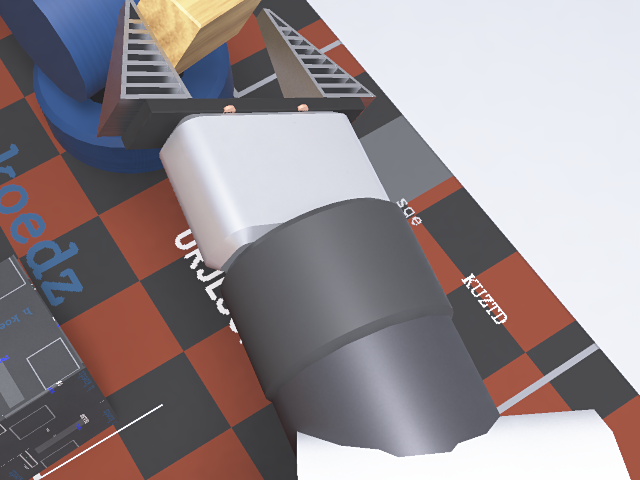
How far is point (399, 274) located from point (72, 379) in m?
0.197

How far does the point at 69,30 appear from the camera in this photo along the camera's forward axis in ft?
1.598

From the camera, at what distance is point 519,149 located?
1330 mm

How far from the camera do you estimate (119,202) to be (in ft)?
1.929

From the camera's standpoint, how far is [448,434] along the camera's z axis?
30.6 cm

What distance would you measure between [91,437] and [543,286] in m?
0.252

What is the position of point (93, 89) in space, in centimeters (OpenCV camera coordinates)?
(-11.5, -7.6, 51.9)

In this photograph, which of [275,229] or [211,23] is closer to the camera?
[275,229]

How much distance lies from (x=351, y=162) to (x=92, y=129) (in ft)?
0.782

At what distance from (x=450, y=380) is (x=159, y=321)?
26.7 centimetres

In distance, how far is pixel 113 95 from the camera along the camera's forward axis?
0.349 meters

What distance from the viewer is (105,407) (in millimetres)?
503

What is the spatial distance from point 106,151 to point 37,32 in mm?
85

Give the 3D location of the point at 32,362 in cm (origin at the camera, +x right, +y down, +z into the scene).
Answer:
(-13.0, 5.5, 46.0)

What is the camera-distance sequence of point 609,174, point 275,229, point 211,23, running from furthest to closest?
point 609,174 > point 211,23 > point 275,229

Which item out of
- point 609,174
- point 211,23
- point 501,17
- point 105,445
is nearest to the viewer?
point 211,23

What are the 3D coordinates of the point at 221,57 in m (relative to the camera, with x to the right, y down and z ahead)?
(-0.057, -0.106, 0.592)

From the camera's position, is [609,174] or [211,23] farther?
[609,174]

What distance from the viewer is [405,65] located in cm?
140.1

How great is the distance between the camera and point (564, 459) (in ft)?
0.980

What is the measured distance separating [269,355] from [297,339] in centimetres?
1.4

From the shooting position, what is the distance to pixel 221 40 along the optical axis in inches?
16.42

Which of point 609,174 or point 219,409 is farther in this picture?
point 609,174
